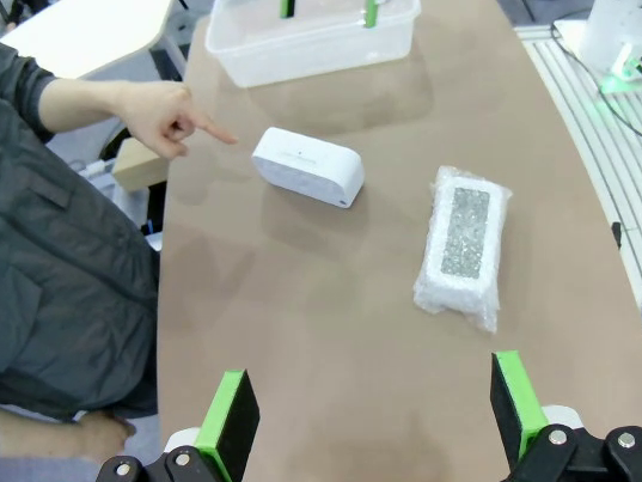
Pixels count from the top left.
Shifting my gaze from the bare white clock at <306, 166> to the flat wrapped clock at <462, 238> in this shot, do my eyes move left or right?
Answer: Right.
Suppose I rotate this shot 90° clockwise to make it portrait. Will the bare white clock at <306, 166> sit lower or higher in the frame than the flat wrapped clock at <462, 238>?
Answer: Higher.
